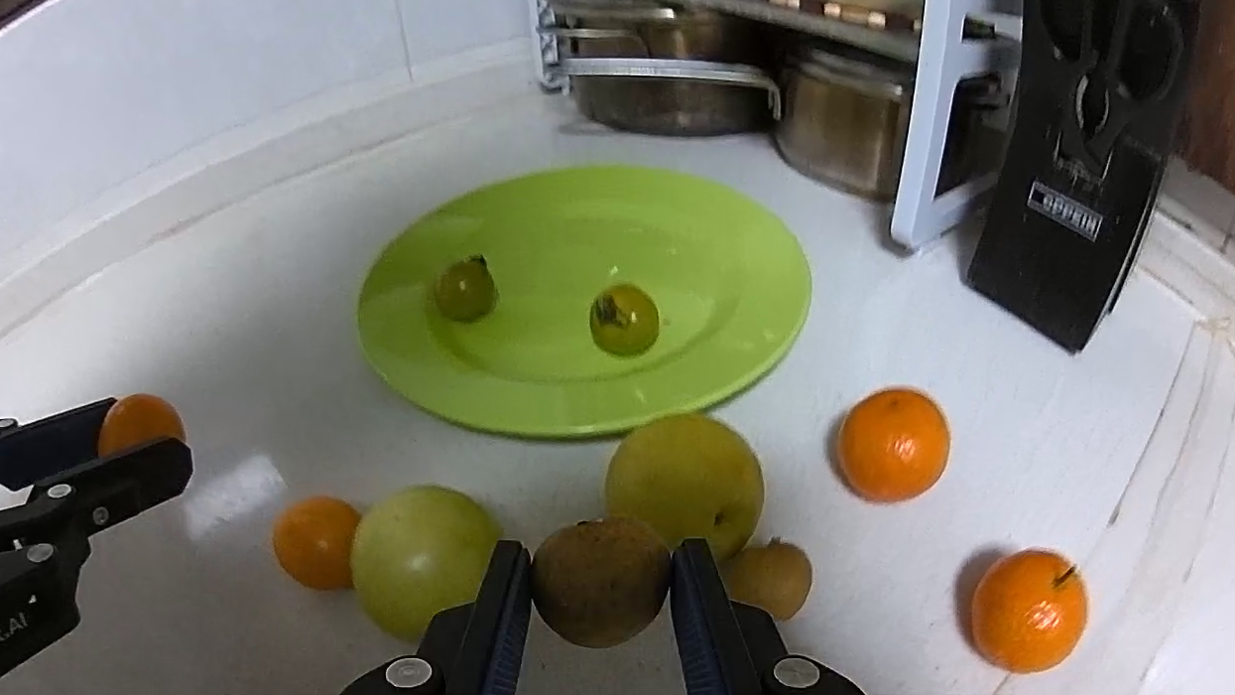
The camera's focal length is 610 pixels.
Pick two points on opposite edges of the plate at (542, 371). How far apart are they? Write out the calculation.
Actual span ≈ 21.2 cm
Edges: (358, 320), (810, 282)
Span in pixels = √((810 - 358)² + (320 - 282)²) = 454 px
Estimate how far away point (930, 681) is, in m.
0.16
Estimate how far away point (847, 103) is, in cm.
33.3
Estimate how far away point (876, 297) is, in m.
0.29
